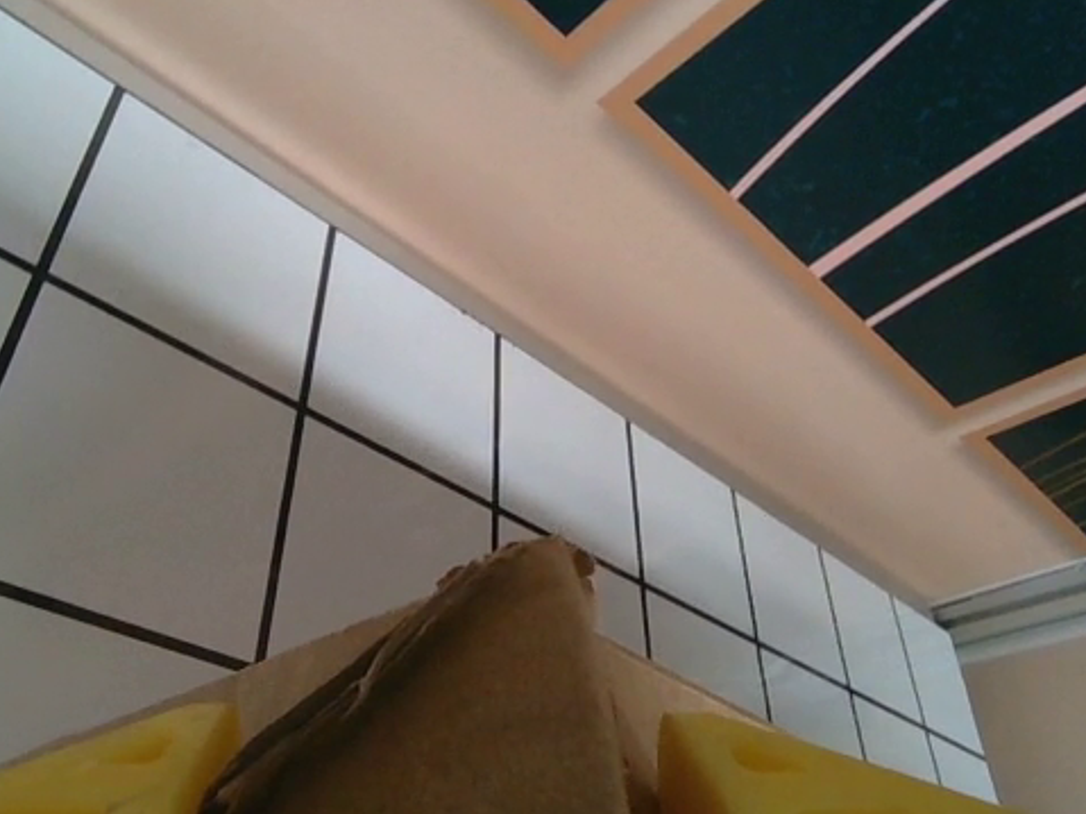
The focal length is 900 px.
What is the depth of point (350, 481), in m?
0.33
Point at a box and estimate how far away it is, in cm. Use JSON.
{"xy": [474, 742], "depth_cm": 7.9}
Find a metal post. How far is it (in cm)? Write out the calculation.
Location: (1053, 595)
Edge pixels: (1048, 570), (1067, 640)
Size in the image = √((1067 - 1048)² + (640 - 570)²) = 73 px
Real size ≈ 5.6 cm
Distance = focal length × real size / size in the image = 900 × 5.6 / 73 = 69.0 cm
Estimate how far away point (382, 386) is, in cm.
36.6
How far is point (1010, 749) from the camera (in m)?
0.69
